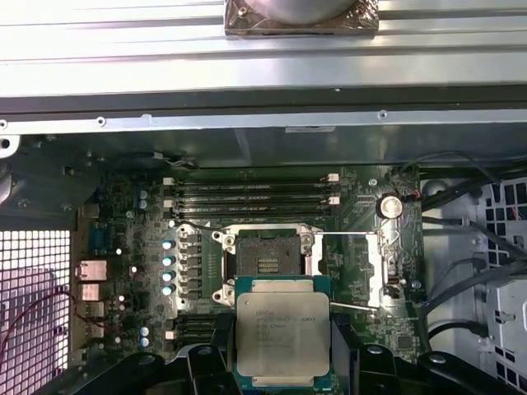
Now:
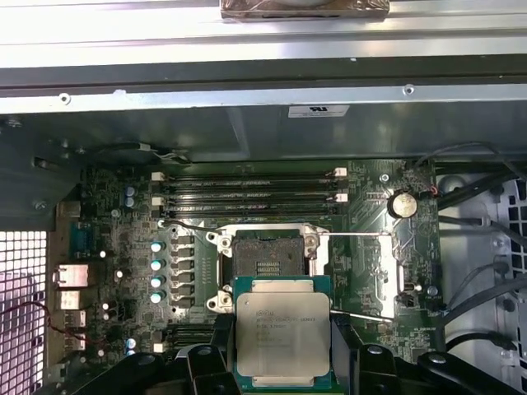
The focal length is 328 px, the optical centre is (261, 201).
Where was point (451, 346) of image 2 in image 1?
[433, 334]
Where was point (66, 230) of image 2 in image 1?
[86, 229]
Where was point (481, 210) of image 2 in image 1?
[461, 211]
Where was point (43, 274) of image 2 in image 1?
[67, 269]
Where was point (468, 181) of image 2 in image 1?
[449, 185]
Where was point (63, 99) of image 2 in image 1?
[100, 121]
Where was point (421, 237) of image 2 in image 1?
[406, 236]
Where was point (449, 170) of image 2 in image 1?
[432, 175]
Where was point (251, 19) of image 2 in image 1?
[252, 36]
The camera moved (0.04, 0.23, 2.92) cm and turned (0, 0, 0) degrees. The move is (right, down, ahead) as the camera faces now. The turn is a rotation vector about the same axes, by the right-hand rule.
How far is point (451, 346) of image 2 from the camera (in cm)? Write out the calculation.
Match in image 1: (433, 334)
Lens distortion: small
Without the rotation = (433, 334) rotated by (0, 0, 0) degrees = (433, 334)
Shift in x = 433 − 451 = -18 px
Pixels from centre = 433 − 261 = 172 px
Depth = (focal length × move right − pixels from centre × move ahead) ÷ shift = (328 × 0.04 − 172 × 2.92) ÷ (-18) = (13.12 − 502.24) ÷ (-18) = -489.12 ÷ (-18) = 27.2 cm
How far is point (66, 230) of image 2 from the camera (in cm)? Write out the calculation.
Match in image 1: (86, 229)
Lens distortion: small
Without the rotation = (86, 229) rotated by (0, 0, 0) degrees = (86, 229)
Shift in x = 86 − 66 = 20 px
Pixels from centre = 86 − 261 = -175 px
Depth = (focal length × move right − pixels from centre × move ahead) ÷ shift = (328 × 0.04 − (-175) × 2.92) ÷ 20 = (13.12 − (-511)) ÷ 20 = 524.12 ÷ 20 = 26.2 cm
